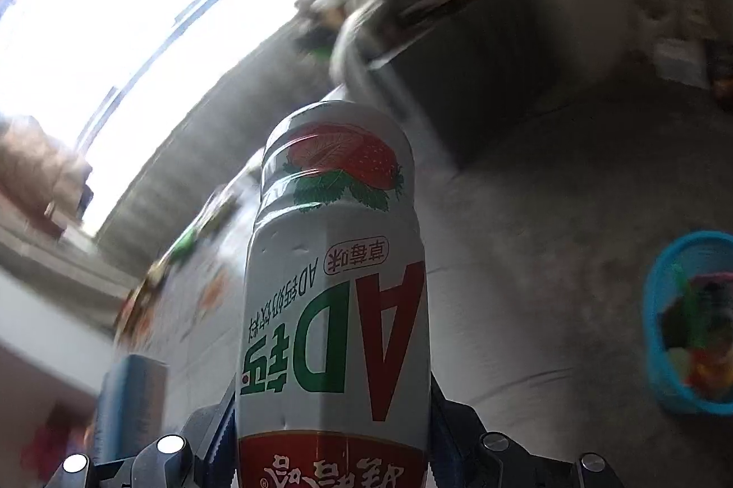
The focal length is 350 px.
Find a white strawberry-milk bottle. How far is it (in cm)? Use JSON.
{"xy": [334, 353], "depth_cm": 8.1}
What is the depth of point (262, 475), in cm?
8.0
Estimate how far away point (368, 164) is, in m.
0.107
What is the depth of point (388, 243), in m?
0.094
